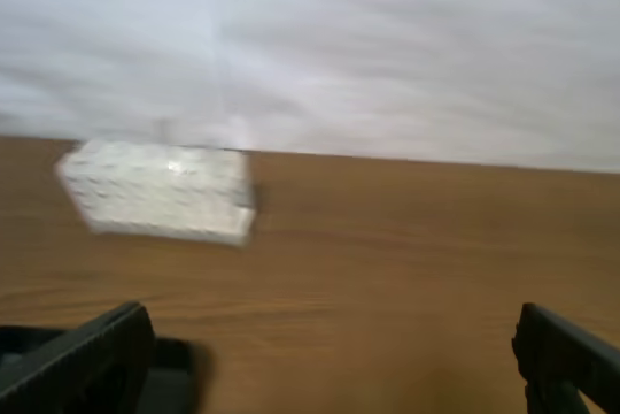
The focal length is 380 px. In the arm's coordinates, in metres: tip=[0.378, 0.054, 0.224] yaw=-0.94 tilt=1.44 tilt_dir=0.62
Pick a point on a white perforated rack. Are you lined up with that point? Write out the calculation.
White perforated rack: at (148, 189)
Spot straight below the gripper: below the picture
Gap right in the picture ≈ -0.200 m
Gap up in the picture ≈ 0.235 m
Picture right, in the arm's axes = (cos(yaw), sin(yaw)) = (cos(-0.94), sin(-0.94)) = (0.590, -0.808)
Picture up, in the arm's axes = (-sin(yaw), cos(yaw)) = (0.808, 0.590)
Move = gap right × picture right + gap up × picture up = -0.200 × (0.590, -0.808) + 0.235 × (0.808, 0.590) = (0.072, 0.300) m
Target = tip + move = (0.378, 0.054) + (0.072, 0.300) = (0.450, 0.354) m
Distance to move = √(0.072² + 0.300²) = 0.309 m
Lined up (within 0.02 m)? 0.309 ≥ 0.02, so no
